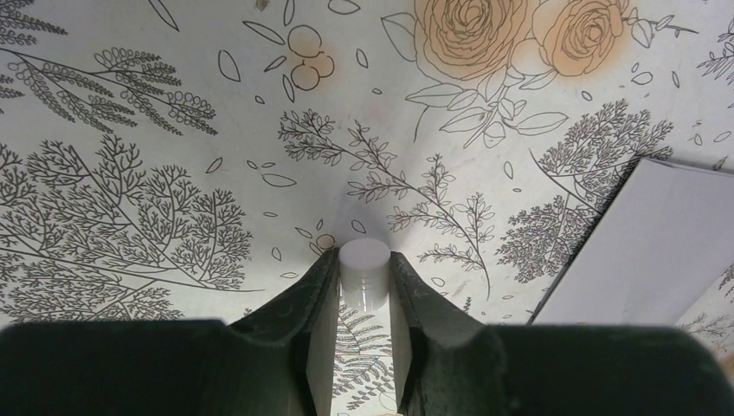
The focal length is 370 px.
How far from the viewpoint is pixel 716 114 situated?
0.498 feet

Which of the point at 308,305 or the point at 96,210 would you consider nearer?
the point at 308,305

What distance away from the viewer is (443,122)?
0.421ft

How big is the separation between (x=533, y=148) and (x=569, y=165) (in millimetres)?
21

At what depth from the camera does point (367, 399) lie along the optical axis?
0.213 m

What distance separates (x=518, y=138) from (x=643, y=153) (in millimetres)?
62

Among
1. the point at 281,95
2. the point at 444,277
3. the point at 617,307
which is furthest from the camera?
the point at 617,307

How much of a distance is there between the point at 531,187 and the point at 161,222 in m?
0.141

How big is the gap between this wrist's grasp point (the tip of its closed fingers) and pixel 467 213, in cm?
4.7

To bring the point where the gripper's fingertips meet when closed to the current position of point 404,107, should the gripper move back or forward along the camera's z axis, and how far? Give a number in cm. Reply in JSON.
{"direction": "back", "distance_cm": 2.7}

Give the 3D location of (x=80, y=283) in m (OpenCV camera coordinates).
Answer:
(-0.104, 0.026, 0.133)

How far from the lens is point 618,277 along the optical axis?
19.3cm

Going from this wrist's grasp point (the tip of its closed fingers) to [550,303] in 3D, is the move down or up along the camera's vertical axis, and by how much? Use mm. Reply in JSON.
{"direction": "down", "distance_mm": 30}

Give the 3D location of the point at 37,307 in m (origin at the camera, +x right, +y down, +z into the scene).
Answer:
(-0.121, 0.035, 0.135)

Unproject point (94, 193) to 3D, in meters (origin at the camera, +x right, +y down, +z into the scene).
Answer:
(-0.087, -0.006, 0.117)

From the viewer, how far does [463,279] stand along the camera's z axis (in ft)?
0.571

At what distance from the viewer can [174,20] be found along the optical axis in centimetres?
9.7

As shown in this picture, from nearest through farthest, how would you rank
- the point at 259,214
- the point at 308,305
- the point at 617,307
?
the point at 308,305, the point at 259,214, the point at 617,307

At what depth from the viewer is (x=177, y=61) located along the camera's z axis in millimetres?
102

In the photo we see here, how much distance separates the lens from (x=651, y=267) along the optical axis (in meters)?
0.197

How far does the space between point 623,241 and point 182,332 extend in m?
0.201

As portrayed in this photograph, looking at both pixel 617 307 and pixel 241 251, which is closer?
pixel 241 251

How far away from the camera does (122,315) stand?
145 mm

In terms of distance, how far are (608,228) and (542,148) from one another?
0.061m

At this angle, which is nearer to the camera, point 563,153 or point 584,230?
point 563,153

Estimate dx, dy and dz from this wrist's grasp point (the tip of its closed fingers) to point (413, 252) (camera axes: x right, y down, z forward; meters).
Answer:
(0.021, -0.001, 0.009)

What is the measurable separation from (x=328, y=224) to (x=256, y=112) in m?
0.049
